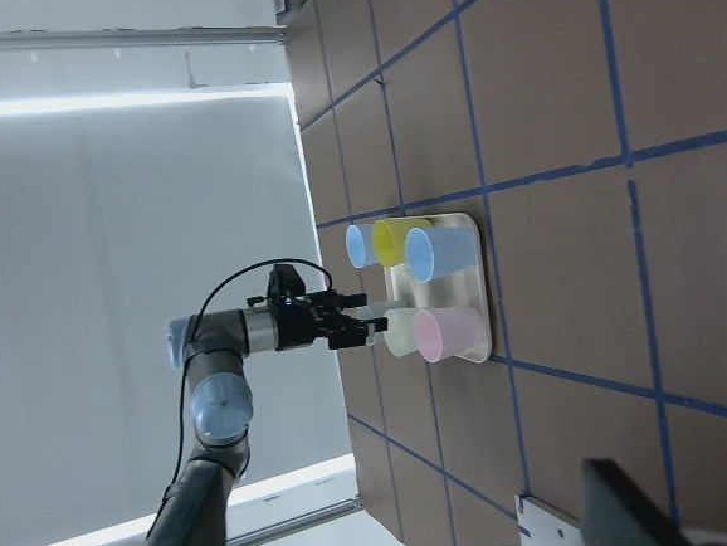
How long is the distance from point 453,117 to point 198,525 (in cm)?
76.8

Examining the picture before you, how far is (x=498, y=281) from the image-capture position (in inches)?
31.31

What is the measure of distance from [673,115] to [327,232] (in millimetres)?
929

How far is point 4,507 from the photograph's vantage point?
2198 millimetres

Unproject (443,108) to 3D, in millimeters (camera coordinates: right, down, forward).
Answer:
(115, -237, 842)

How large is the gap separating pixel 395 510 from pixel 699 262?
0.96 metres

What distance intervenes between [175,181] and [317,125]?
51.43 inches

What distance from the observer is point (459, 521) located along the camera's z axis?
1.02 metres

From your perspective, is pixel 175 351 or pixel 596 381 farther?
pixel 175 351

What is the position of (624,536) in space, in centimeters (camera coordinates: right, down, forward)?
(5.4, 5.5, 12.3)

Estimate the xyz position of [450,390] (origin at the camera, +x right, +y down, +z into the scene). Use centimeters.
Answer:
(14.4, 19.4, 96.9)

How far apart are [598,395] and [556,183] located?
24.4 centimetres

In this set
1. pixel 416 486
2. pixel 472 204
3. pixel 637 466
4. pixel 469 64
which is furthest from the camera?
pixel 416 486

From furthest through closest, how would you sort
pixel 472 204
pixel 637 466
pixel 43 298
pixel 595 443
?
pixel 43 298, pixel 472 204, pixel 595 443, pixel 637 466

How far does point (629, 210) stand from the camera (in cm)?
57.8

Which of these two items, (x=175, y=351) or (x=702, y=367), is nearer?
(x=702, y=367)

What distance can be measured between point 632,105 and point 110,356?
2.25 metres

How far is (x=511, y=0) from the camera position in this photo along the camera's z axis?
2.220 feet

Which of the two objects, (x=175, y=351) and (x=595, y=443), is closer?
(x=595, y=443)

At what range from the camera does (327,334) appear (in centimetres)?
85.1

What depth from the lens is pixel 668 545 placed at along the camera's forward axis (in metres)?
0.11

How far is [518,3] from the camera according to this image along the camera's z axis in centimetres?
66.5

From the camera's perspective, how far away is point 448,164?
858mm
